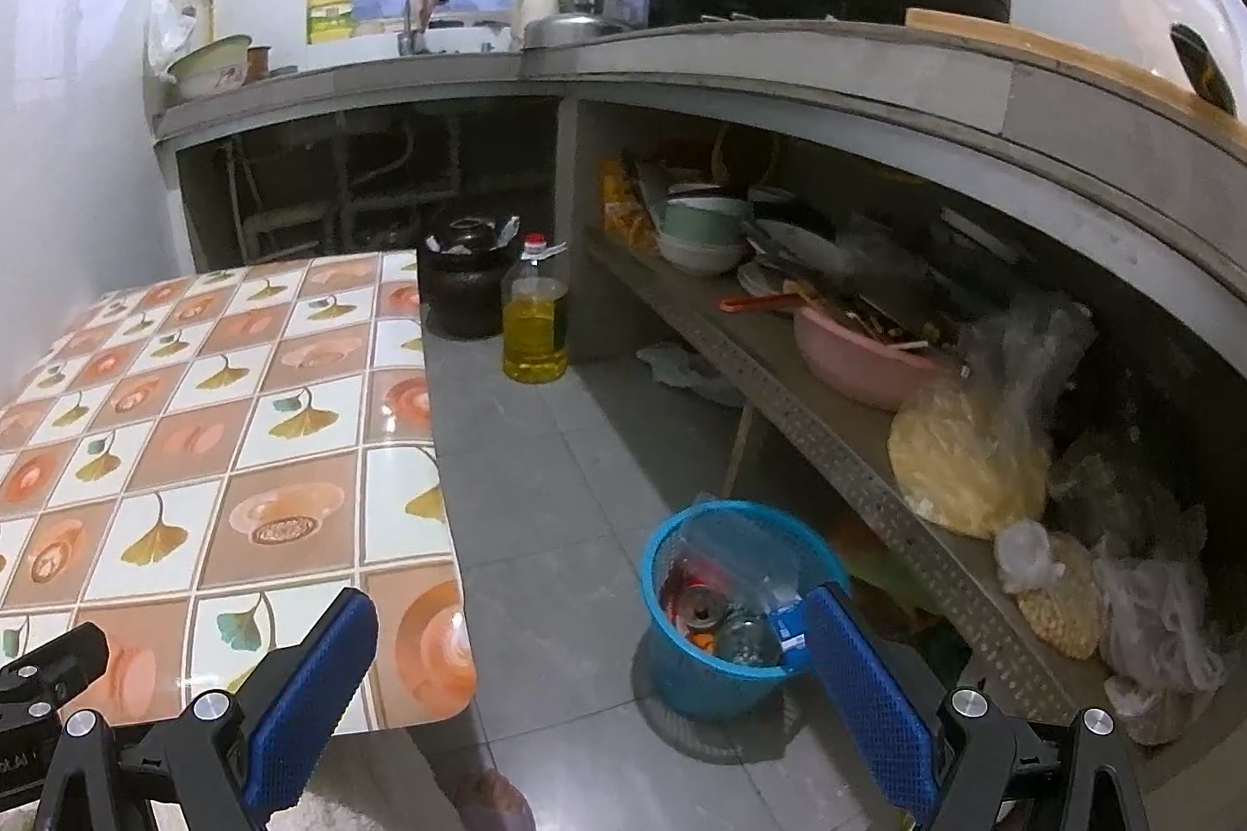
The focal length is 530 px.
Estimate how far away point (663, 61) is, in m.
0.534
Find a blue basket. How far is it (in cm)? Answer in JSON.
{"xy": [700, 685], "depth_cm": 55.6}
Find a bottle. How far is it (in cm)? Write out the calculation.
Pixel: (537, 285)
Endpoints: (503, 308), (566, 308)
Size in pixels = 566 − 503 = 63 px
True size ≈ 14.8 cm
Distance = focal length × true size ÷ size in pixels = 530 × 14.8 ÷ 63 = 124.5 cm
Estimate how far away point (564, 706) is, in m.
0.659
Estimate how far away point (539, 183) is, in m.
1.465
